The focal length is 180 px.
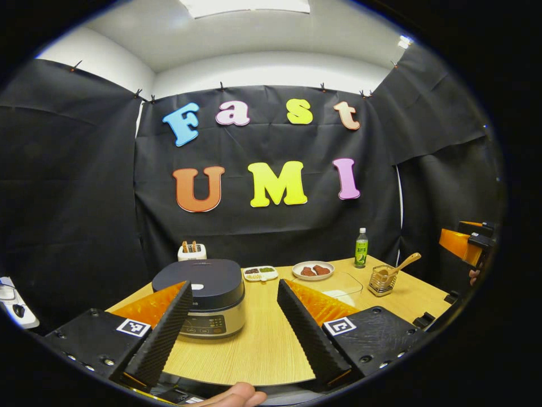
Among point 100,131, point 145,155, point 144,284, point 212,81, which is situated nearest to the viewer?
point 100,131

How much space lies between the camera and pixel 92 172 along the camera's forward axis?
1.941 ft

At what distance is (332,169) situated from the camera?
1.12 metres

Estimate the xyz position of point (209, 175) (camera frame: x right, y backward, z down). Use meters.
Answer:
(-0.370, -1.033, -0.195)

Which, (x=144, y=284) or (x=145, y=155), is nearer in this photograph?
(x=144, y=284)

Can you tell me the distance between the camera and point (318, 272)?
0.76 metres

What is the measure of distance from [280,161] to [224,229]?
1.921 ft

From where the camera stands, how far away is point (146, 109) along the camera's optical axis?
94.7 cm

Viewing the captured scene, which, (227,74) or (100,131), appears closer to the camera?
(100,131)

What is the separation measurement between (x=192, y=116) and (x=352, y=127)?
1153 millimetres

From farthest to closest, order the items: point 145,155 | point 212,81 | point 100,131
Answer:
point 212,81 → point 145,155 → point 100,131

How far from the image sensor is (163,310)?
0.257 ft

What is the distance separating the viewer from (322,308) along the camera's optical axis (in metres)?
0.09

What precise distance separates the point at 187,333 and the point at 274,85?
1.64 metres

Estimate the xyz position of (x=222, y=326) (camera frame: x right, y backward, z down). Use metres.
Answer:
(-0.092, -0.298, 0.307)

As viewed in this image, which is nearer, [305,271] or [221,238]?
[305,271]

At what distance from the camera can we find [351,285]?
1.967 feet

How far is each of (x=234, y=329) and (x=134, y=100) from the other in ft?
5.18

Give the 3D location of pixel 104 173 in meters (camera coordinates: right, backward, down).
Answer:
(-0.915, -0.668, -0.203)

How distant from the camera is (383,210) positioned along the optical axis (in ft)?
3.58

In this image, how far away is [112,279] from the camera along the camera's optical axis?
620 millimetres

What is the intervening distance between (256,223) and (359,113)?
1248 mm

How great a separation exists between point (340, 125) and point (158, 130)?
1.30 meters
